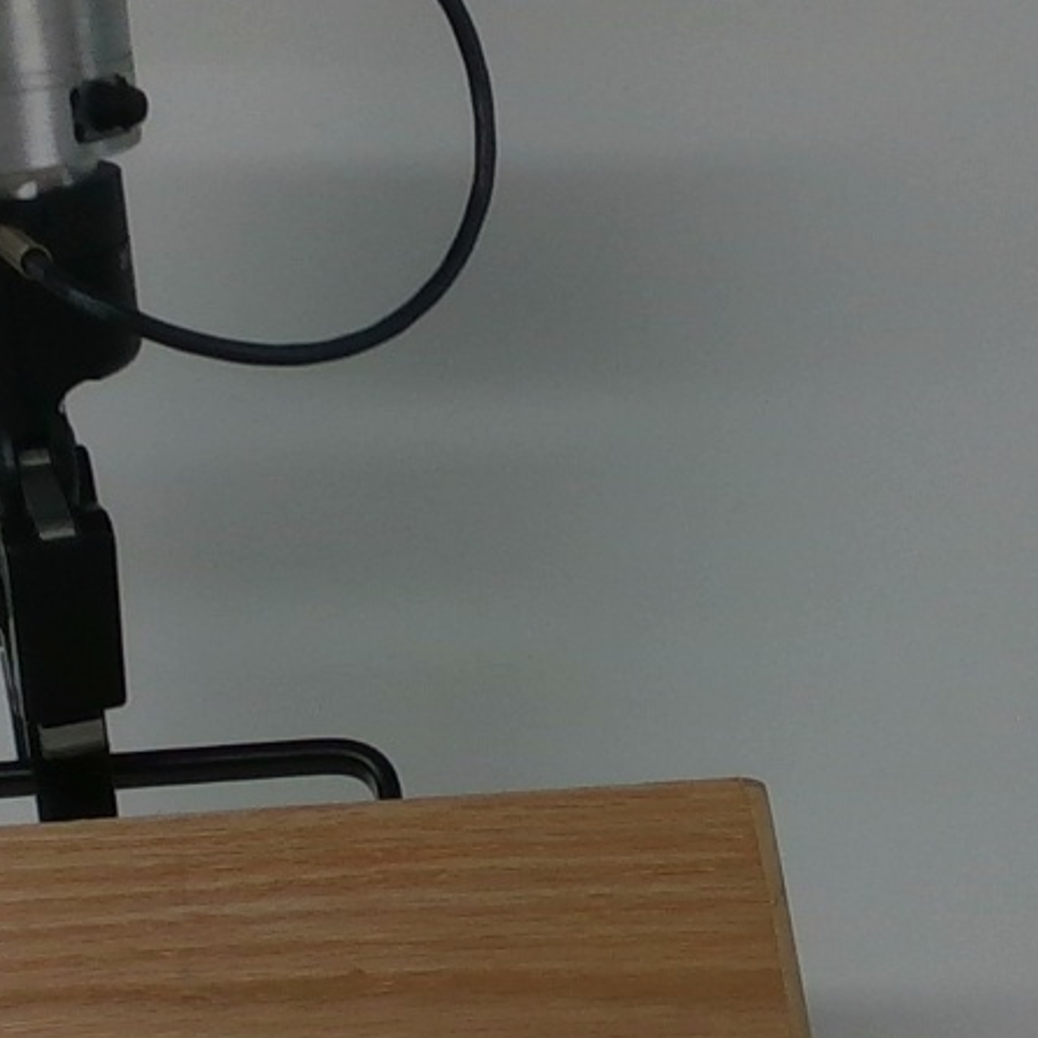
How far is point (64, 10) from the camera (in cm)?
49.4
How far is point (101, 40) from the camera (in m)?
0.506
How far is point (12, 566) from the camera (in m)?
0.505
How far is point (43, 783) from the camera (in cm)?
56.7
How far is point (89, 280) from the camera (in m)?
0.523
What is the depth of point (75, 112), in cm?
50.2
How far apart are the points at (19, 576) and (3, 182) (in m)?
0.097
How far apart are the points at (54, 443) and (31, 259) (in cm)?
4.6
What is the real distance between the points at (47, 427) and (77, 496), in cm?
3.0
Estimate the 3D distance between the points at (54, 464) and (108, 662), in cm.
5.2
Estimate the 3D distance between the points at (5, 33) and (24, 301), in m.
0.065
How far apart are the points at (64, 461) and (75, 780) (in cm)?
9.0
